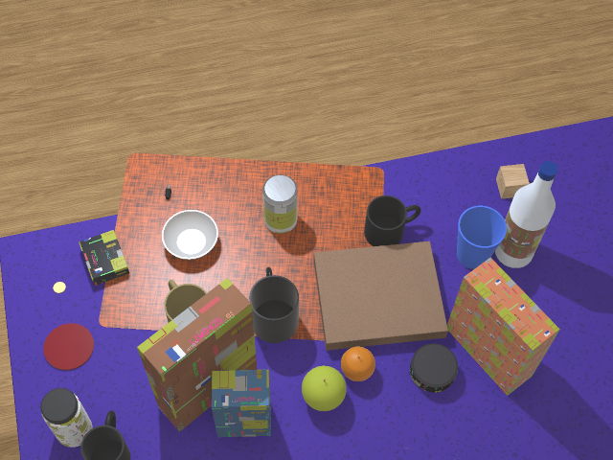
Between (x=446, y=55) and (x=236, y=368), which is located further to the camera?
(x=446, y=55)

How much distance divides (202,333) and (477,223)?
0.636m

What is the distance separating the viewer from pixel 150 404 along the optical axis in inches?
69.73

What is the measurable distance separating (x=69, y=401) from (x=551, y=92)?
6.015ft

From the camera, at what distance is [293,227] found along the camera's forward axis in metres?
1.946

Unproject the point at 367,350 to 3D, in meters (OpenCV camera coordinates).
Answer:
(0.110, 0.218, 1.777)

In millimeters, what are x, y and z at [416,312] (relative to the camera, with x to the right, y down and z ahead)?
(205, 155, 1829)

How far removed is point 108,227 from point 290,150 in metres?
0.938

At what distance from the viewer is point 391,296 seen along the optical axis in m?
1.844

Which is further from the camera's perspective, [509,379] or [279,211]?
[279,211]

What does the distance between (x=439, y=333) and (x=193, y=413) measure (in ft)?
1.551

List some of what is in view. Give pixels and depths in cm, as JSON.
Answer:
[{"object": "bottle", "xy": [528, 218], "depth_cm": 175.5}, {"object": "box", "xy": [198, 352], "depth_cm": 154.3}]

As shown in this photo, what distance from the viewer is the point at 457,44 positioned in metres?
2.988

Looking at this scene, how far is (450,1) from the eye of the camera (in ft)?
10.081

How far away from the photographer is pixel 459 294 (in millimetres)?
1717

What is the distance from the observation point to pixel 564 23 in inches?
119.49

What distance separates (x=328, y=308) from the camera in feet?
6.007

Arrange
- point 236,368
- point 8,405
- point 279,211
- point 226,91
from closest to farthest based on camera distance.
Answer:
point 236,368 → point 279,211 → point 8,405 → point 226,91
